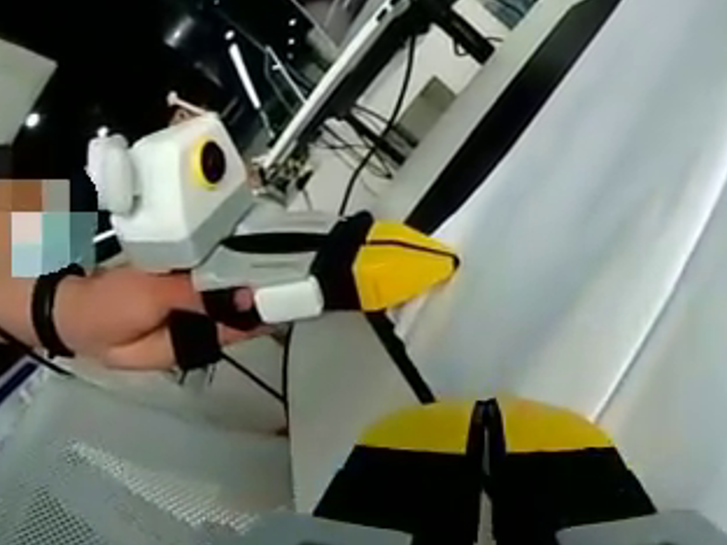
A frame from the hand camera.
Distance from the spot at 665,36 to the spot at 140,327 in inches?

12.9 in

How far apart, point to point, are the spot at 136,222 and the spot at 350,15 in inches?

20.0 in

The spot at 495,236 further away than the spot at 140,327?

no

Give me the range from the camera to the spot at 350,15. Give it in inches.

24.1 in

